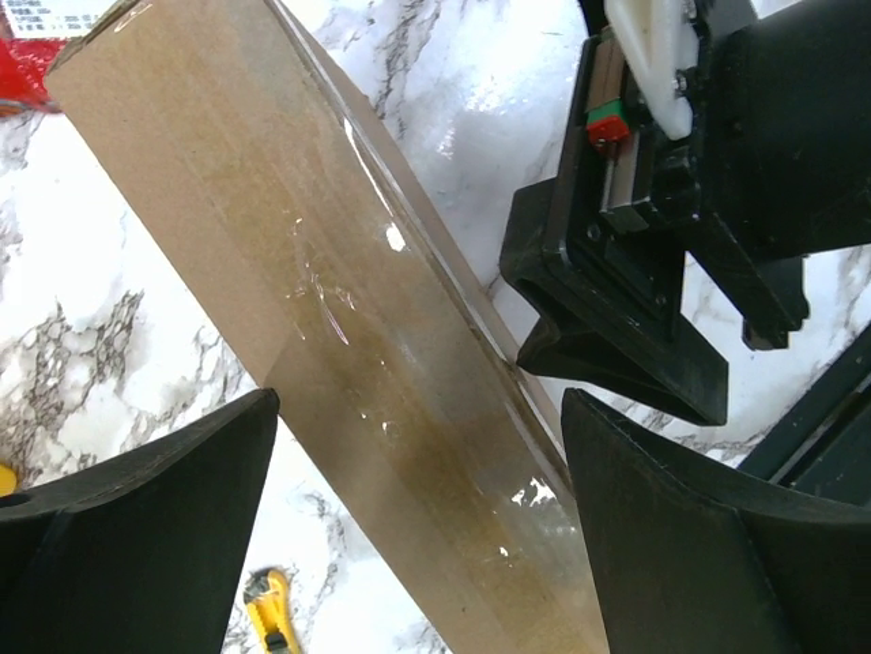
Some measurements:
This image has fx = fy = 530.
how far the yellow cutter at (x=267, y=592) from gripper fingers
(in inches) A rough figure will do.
The yellow cutter at (x=267, y=592) is 12 inches away.

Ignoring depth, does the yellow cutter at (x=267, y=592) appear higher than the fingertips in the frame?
No.

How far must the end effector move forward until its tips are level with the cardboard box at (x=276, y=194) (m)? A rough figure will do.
0.03 meters along the approach axis.

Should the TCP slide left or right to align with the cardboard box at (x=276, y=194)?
Going by the photo, left.

